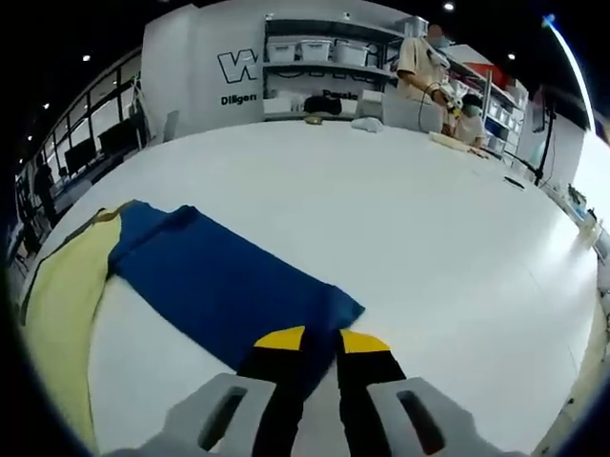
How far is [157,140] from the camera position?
1639mm

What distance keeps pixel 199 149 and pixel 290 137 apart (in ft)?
0.946

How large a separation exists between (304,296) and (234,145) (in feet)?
1.711

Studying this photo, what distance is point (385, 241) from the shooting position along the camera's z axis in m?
0.197

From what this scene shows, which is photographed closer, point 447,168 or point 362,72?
point 447,168

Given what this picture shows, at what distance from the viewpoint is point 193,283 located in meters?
0.145

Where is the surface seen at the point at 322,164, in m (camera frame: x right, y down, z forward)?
(0.010, -0.138, 0.358)

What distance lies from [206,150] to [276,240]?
1.545 feet

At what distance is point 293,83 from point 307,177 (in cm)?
243.9

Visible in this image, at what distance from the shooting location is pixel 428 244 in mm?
195

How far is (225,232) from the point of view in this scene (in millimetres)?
196

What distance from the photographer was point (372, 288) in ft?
0.500

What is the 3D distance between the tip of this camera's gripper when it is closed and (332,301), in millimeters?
14

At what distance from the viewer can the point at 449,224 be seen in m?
0.227

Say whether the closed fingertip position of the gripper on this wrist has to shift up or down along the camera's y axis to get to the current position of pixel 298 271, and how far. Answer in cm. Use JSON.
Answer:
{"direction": "up", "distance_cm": 2.8}

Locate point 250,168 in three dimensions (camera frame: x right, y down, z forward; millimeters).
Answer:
(-123, -128, 341)

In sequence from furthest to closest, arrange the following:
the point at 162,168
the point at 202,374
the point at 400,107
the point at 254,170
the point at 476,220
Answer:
the point at 400,107 > the point at 162,168 > the point at 254,170 > the point at 476,220 > the point at 202,374

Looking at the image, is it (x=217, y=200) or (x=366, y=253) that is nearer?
(x=366, y=253)

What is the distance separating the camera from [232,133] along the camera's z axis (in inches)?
25.47

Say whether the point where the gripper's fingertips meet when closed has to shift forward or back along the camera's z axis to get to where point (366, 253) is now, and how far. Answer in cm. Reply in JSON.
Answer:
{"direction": "forward", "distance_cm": 5.4}

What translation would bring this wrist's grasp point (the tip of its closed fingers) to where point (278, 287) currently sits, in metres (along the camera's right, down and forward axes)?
(-0.041, -0.018, 0.022)

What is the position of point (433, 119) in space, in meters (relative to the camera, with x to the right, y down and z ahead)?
(0.731, -0.751, 0.950)

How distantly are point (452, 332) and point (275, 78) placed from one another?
107.12 inches

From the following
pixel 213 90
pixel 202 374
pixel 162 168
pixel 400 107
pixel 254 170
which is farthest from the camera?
pixel 213 90

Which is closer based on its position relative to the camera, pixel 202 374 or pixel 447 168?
pixel 202 374

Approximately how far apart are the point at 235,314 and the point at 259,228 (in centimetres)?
10.0

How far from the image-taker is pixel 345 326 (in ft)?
0.399
